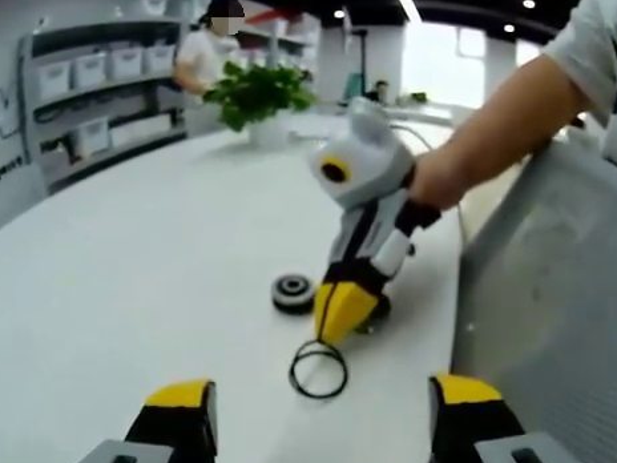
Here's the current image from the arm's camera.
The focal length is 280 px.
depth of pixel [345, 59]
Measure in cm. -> 423.4 centimetres
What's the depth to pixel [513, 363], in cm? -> 16.9 centimetres
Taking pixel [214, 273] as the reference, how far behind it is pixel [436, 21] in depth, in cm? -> 329.1 centimetres
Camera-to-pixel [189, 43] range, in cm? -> 130.6 centimetres
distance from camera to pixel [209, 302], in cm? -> 26.5 centimetres
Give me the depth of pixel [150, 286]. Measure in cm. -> 28.6 centimetres
